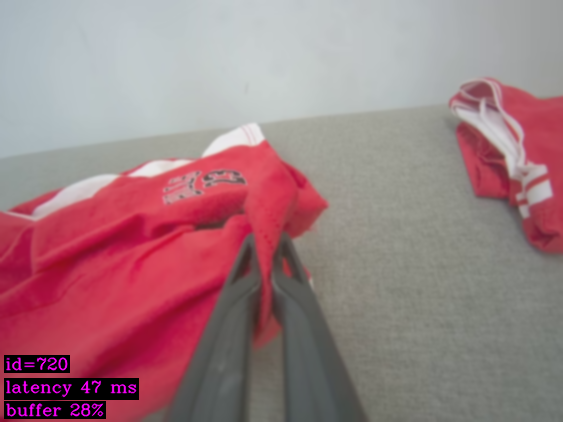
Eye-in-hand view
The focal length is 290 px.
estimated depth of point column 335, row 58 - 47.9 centimetres.
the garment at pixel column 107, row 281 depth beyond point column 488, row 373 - 3.6 centimetres.
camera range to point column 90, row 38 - 51.1 centimetres.
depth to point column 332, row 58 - 47.9 centimetres.
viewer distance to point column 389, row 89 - 49.3 centimetres.
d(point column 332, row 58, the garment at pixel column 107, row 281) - 46.3 centimetres.
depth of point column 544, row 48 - 42.5 centimetres.
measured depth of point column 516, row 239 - 17.6 centimetres.
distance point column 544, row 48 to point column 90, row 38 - 72.6 centimetres.
